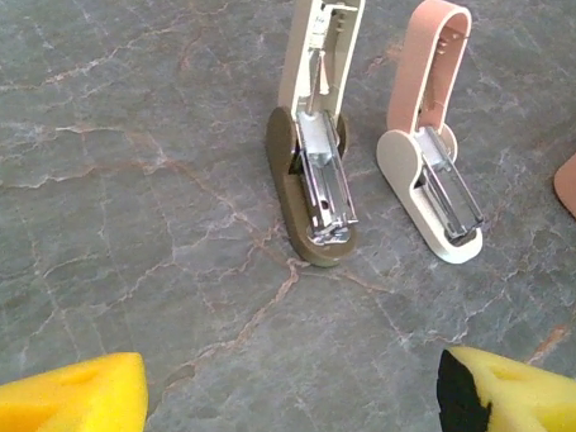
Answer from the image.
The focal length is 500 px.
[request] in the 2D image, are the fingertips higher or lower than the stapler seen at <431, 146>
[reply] lower
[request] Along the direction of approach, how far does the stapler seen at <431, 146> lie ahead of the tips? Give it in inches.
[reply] 5.7
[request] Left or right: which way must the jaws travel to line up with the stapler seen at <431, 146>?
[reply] right
